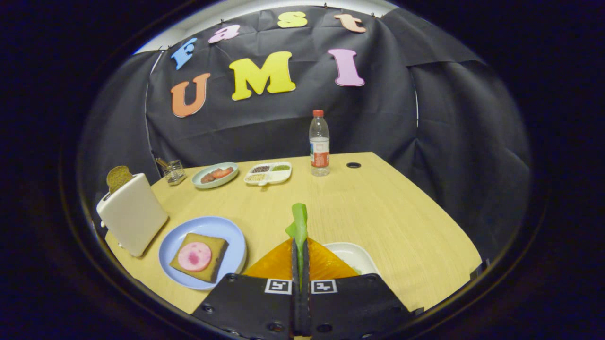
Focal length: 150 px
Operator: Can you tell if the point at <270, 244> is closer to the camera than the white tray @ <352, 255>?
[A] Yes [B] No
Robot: [B]
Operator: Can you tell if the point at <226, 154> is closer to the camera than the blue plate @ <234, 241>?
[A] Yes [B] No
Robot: [B]
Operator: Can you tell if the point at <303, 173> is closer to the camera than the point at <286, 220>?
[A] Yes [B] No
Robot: [B]
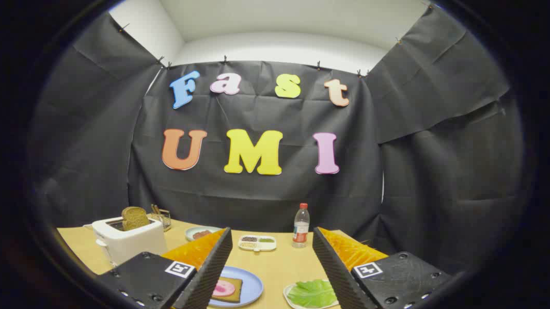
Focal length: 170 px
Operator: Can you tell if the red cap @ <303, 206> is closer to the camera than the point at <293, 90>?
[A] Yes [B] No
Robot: [A]
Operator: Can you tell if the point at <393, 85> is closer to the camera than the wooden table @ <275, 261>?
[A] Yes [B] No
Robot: [B]
